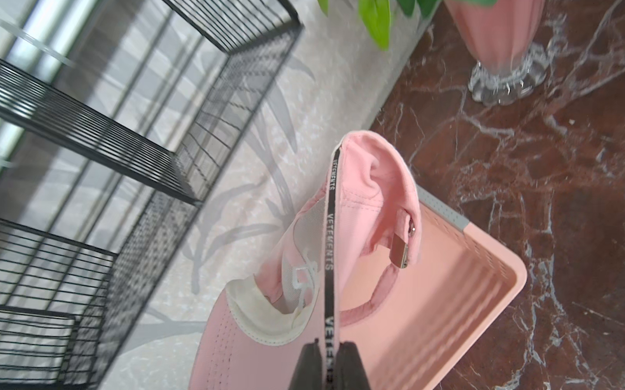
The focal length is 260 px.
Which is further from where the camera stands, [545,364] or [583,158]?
[583,158]

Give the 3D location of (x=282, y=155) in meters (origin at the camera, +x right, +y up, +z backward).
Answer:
(-0.050, 0.062, -0.457)

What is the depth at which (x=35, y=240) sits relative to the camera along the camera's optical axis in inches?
11.08

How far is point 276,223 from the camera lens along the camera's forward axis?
49.1 centimetres

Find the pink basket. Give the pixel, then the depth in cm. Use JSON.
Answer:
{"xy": [494, 284], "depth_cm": 27.0}

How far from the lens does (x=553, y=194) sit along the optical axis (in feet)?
0.905

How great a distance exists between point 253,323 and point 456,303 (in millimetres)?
239

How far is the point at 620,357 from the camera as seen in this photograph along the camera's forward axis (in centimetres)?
20.2

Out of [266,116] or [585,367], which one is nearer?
[585,367]

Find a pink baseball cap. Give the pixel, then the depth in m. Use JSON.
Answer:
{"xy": [361, 202], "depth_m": 0.176}

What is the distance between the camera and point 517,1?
0.248 m

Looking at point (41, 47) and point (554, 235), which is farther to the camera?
point (554, 235)

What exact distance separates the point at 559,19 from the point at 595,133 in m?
0.177

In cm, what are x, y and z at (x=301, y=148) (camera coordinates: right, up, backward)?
(-1.8, 7.7, -47.3)

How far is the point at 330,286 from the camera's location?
9.1cm

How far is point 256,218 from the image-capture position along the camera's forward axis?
46.5 centimetres

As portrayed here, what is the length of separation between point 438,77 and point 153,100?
1.382 ft

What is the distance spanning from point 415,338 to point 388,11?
31.6 centimetres

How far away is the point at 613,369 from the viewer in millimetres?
202
